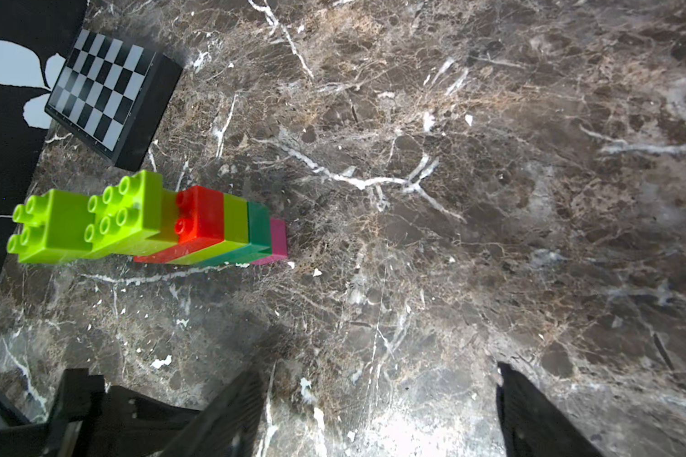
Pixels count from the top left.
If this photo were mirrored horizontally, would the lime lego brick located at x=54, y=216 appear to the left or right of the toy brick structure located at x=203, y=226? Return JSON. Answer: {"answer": "right"}
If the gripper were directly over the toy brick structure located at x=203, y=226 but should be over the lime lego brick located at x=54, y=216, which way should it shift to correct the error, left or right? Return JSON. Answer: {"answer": "left"}
